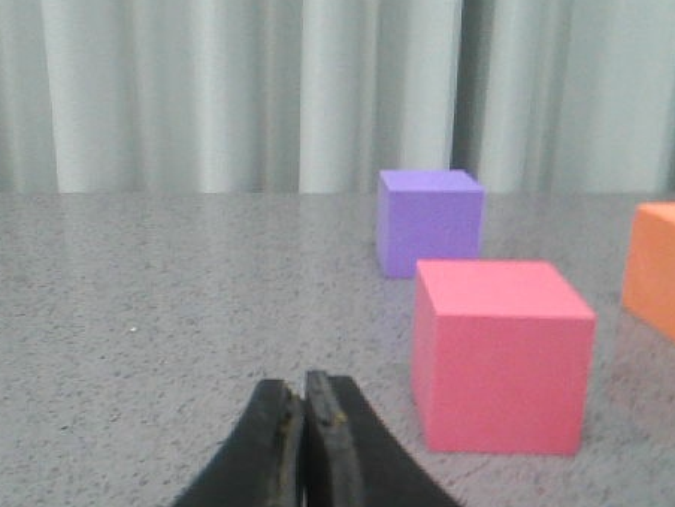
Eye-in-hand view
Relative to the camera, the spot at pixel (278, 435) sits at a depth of 0.10m.
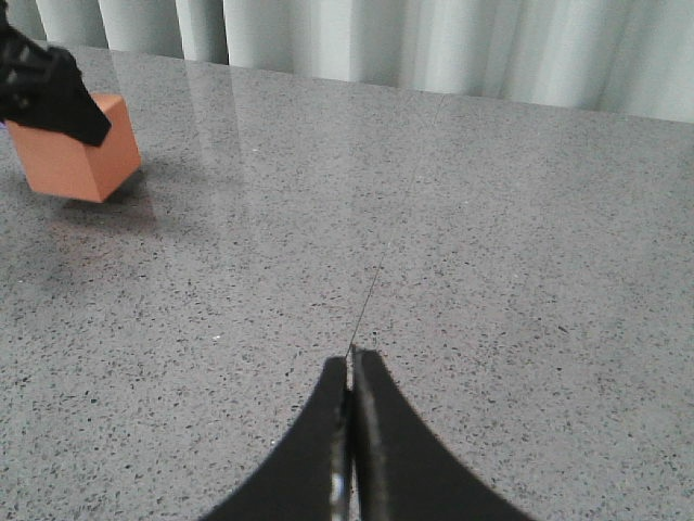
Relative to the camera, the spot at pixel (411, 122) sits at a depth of 0.57m.
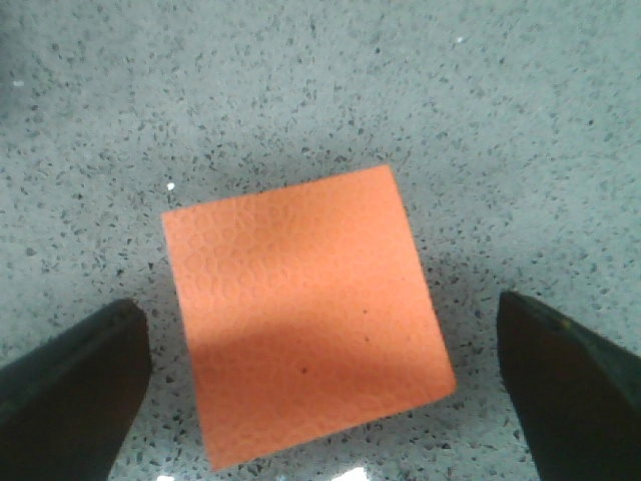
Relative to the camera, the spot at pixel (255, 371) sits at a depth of 0.11m.
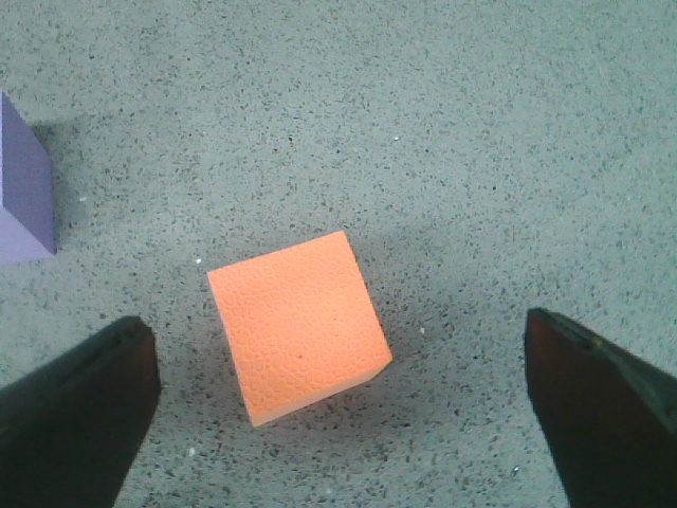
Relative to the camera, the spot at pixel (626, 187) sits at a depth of 0.32m.
